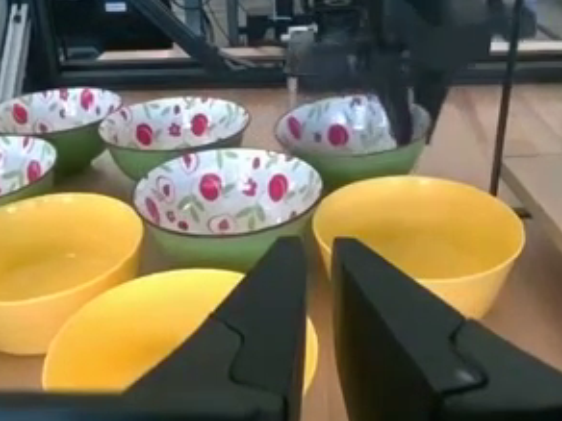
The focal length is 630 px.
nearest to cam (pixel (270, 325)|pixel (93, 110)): pixel (270, 325)
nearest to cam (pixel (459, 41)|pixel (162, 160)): pixel (459, 41)
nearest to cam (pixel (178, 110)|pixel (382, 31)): pixel (382, 31)
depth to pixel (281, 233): 14.7 inches
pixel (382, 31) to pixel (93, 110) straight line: 11.9 inches
